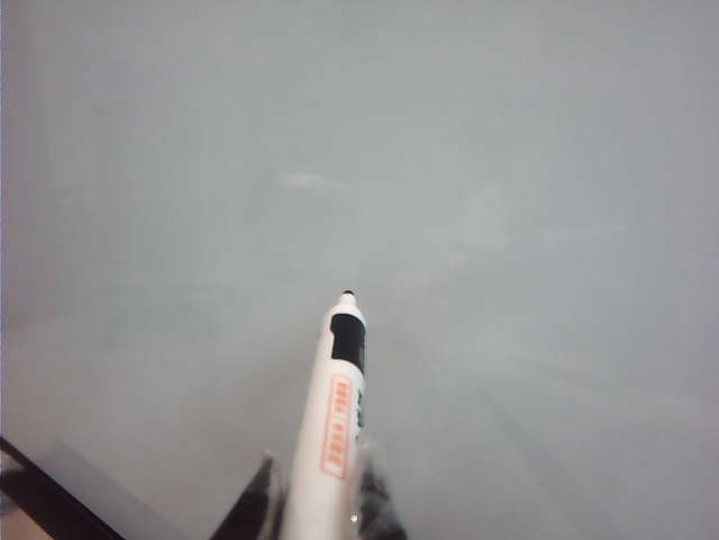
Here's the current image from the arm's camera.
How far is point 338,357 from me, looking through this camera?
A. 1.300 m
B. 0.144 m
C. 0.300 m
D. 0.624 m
B
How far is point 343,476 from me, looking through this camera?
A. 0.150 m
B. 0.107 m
B
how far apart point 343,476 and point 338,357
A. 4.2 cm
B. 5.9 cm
A
